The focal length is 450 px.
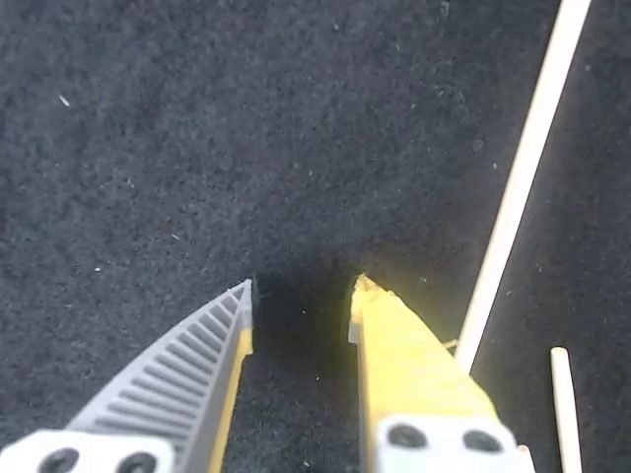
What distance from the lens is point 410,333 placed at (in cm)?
9.9

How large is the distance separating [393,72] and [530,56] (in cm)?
3.4

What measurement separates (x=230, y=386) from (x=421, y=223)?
6.6 cm

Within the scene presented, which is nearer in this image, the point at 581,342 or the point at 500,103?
the point at 500,103

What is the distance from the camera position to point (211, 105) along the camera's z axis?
0.370 feet

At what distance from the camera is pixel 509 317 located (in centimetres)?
13.3

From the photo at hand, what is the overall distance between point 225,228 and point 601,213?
104 millimetres

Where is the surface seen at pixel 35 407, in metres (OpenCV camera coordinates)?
(-0.081, 0.053, 0.135)

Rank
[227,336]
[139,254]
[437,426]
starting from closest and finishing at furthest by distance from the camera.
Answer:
[437,426]
[227,336]
[139,254]

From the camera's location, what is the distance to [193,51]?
10.9 cm

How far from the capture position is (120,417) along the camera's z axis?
0.077 m

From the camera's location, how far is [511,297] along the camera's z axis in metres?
0.131

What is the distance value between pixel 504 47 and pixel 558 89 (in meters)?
0.018

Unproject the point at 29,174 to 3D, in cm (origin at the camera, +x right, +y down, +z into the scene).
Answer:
(-7.1, -1.4, 11.6)

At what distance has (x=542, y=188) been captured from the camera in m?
0.122

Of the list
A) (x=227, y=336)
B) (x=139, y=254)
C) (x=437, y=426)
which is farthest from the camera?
(x=139, y=254)

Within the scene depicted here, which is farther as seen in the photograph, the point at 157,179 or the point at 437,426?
the point at 157,179

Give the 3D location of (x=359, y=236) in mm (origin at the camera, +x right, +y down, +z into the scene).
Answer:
(15, 2, 124)

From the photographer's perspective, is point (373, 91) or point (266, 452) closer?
point (373, 91)

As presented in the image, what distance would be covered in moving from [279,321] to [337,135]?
0.055 meters

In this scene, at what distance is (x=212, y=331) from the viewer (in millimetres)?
102

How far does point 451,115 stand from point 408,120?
0.036 feet

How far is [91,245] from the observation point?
4.79 inches
